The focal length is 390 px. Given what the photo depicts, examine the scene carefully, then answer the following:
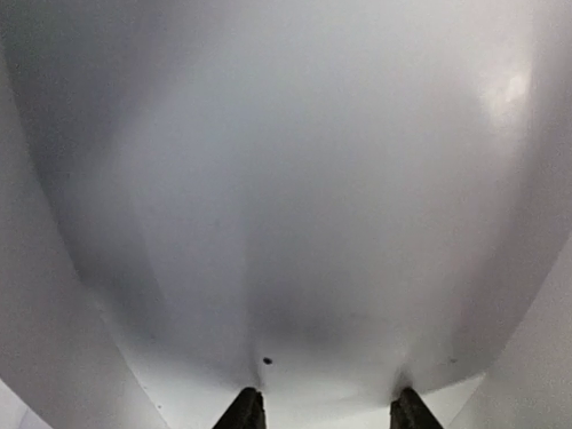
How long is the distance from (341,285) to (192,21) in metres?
0.050

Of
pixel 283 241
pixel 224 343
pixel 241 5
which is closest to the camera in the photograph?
pixel 241 5

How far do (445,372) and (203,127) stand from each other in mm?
77

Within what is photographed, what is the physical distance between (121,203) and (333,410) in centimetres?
8.0

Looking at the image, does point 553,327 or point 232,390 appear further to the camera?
point 232,390

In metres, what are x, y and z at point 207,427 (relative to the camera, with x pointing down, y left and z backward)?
(0.077, 0.030, -0.125)

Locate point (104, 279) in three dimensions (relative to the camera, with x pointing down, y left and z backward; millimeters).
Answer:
(15, 41, -80)

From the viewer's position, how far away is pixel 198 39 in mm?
46

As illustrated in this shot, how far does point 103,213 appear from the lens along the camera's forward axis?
0.068 m

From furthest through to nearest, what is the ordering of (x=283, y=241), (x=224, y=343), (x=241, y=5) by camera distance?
(x=224, y=343), (x=283, y=241), (x=241, y=5)

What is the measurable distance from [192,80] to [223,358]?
69 mm

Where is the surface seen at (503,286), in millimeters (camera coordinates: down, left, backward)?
(14, -41, -64)

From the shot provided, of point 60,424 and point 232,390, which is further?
point 232,390

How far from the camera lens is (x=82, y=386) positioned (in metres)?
0.082

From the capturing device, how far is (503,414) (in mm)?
71

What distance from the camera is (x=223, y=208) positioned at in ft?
0.205

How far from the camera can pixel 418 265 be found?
64 mm

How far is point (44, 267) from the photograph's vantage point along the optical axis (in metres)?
0.069

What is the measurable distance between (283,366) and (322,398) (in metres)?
0.018

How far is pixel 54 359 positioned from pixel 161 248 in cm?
3.8

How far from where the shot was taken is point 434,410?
0.096m

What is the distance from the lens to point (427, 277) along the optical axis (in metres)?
0.065
